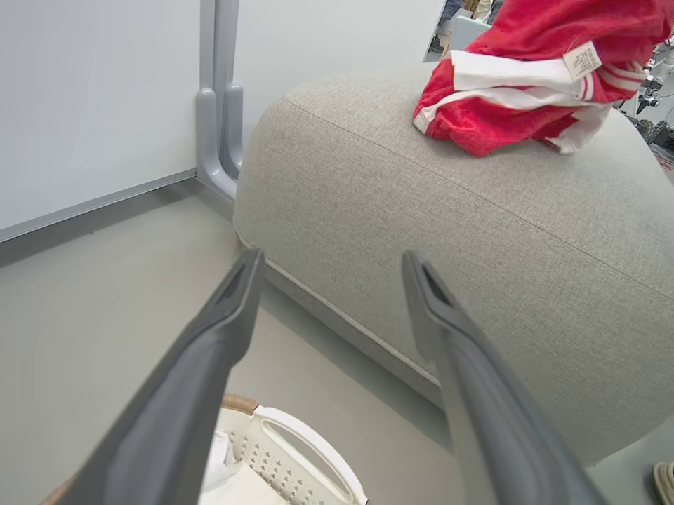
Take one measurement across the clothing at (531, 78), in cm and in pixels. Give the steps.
Actual size ≈ 20.0 cm
Edge pixels: (429, 78), (644, 78)
Size in the image = 644 - 429 = 215 px
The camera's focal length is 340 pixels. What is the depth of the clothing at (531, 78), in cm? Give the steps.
Depth = focal length * actual size / size in the image = 340 * 20.0 / 215 = 31.6 cm
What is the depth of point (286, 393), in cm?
46.0
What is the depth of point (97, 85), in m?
0.461
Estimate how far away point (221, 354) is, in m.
0.075
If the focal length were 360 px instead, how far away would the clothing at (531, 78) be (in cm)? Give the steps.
Depth = focal length * actual size / size in the image = 360 * 20.0 / 215 = 33.5 cm
